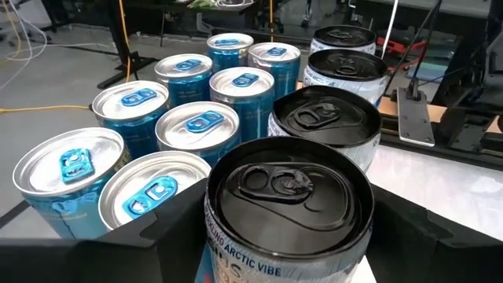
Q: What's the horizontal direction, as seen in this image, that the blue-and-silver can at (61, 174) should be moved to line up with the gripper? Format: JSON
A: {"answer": "right"}
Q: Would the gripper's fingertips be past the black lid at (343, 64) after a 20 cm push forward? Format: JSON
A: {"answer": true}
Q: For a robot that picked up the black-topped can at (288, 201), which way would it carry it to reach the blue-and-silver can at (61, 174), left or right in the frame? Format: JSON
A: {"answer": "left"}
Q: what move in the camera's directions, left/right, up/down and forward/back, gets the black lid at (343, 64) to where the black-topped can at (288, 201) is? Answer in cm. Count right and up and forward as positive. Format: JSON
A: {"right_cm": -5.1, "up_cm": -7.4, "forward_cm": -9.6}
